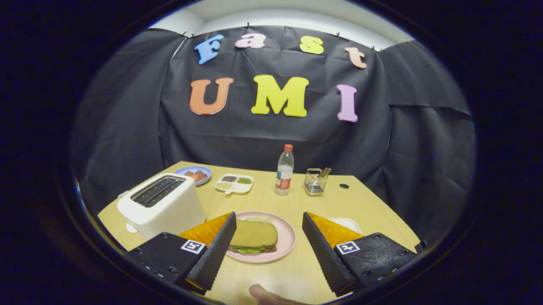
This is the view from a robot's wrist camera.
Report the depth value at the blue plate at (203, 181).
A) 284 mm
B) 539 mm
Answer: B
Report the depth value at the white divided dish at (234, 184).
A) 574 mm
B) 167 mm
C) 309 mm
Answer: A
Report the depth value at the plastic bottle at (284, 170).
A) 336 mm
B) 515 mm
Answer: B
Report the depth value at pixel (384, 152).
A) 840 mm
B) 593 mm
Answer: A
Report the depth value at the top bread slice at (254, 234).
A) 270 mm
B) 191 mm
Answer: A
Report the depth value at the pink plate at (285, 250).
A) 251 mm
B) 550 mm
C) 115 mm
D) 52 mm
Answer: A
